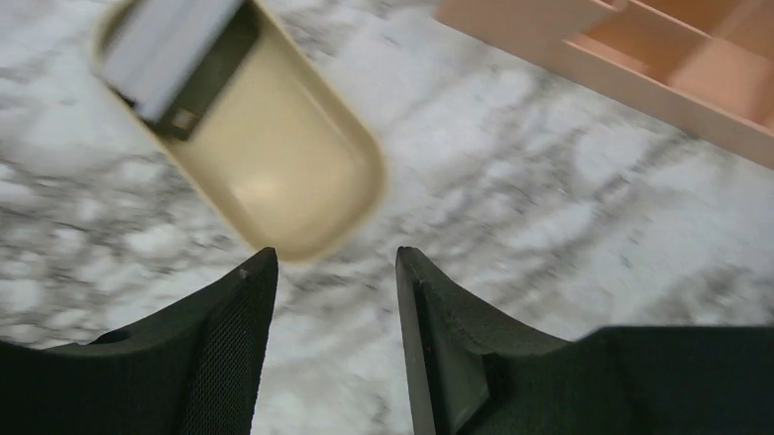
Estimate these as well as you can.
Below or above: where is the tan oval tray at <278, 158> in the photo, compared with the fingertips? above
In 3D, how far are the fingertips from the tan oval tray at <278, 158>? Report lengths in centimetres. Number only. 15.7
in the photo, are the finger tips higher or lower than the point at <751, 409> higher
